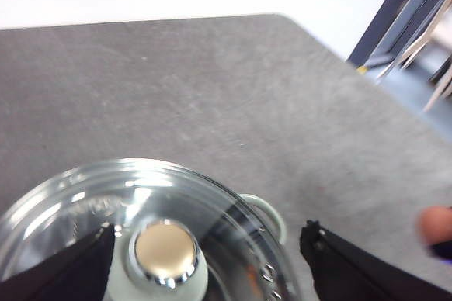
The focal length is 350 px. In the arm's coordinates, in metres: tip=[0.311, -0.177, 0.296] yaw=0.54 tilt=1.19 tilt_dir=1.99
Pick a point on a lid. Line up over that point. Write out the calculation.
Lid: pixel (56, 216)
Spot straight below the gripper: below the picture
Error right in the picture ≈ -0.088 m
Error up in the picture ≈ 0.104 m
Picture right, in the arm's axes = (cos(yaw), sin(yaw)) = (cos(0.54), sin(0.54)) = (0.858, 0.514)
Picture up, in the arm's axes = (-sin(yaw), cos(yaw)) = (-0.514, 0.858)
Move = error right × picture right + error up × picture up = -0.088 × (0.858, 0.514) + 0.104 × (-0.514, 0.858) = (-0.129, 0.044) m
Target = tip + move = (0.311, -0.177) + (-0.129, 0.044) = (0.182, -0.133) m
Length of the move = √((-0.129)² + 0.044²) = 0.136 m
Lined up to begin with (within 0.02 m)? 0.136 ≥ 0.02, so no
